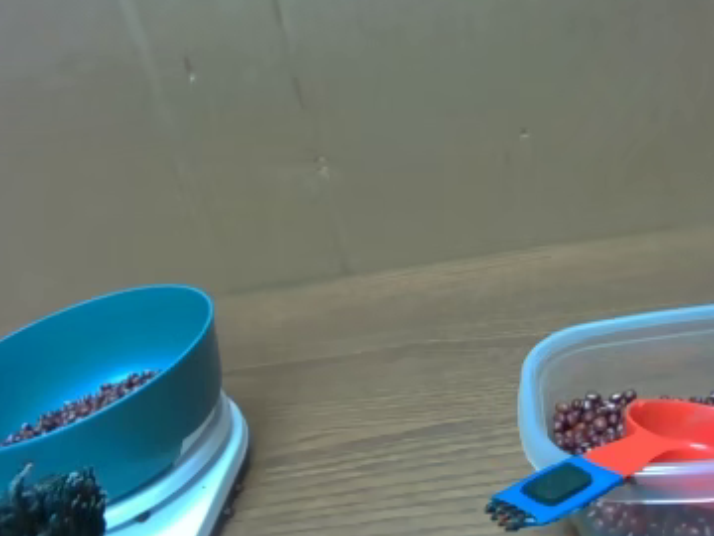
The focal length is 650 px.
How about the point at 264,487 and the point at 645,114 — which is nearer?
the point at 264,487

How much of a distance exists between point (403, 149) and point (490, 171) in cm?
8.4

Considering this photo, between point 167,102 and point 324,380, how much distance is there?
0.317 meters

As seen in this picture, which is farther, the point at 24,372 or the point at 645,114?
the point at 645,114

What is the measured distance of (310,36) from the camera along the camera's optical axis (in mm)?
575

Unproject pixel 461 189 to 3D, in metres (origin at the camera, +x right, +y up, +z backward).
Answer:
(0.100, 0.074, -0.604)

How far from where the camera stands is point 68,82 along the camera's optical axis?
0.642 m

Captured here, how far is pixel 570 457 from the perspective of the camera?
0.792 feet

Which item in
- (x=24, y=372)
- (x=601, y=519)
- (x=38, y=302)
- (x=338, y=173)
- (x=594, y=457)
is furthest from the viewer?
(x=38, y=302)

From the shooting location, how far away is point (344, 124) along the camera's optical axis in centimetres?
60.2

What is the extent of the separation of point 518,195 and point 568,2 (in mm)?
171

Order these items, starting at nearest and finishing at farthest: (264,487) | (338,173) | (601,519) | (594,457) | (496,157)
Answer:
1. (594,457)
2. (601,519)
3. (264,487)
4. (496,157)
5. (338,173)

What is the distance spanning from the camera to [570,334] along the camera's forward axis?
329mm

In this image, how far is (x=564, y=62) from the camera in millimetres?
537

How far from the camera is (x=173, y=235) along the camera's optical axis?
2.263 feet

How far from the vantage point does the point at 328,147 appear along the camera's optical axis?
614 mm

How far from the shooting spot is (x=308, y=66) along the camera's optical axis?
58.6cm

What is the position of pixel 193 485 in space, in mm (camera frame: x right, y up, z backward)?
(-92, -124, -375)

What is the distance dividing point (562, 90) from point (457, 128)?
9.8cm

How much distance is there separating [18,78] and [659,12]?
59.0 cm

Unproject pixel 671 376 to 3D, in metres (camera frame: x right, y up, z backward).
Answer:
(0.168, -0.058, -0.329)

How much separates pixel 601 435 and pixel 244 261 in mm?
455

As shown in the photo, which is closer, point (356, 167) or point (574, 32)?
point (574, 32)
